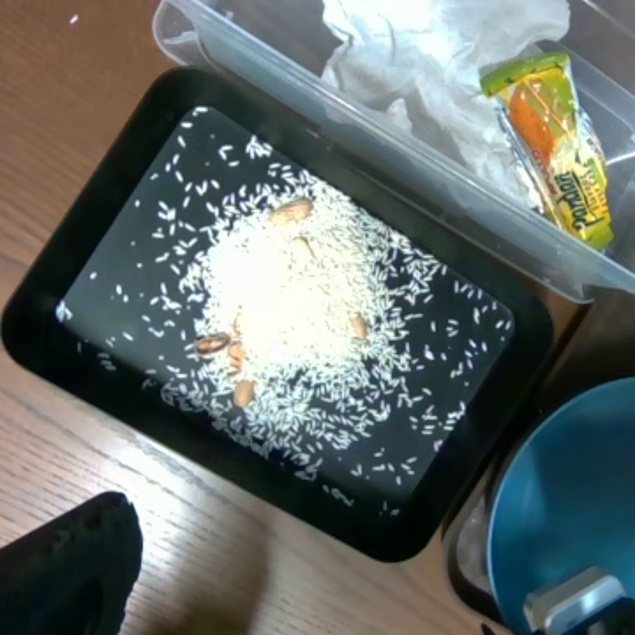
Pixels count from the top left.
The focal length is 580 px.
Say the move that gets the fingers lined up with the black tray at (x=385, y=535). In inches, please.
That's 0.2 inches left and 8.6 inches down.
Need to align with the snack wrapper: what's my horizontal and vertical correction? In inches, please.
Adjust 3.5 inches right and 1.1 inches up.
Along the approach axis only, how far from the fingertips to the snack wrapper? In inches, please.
Approx. 11.2 inches.
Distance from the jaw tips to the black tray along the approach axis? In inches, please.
7.9 inches along the approach axis.
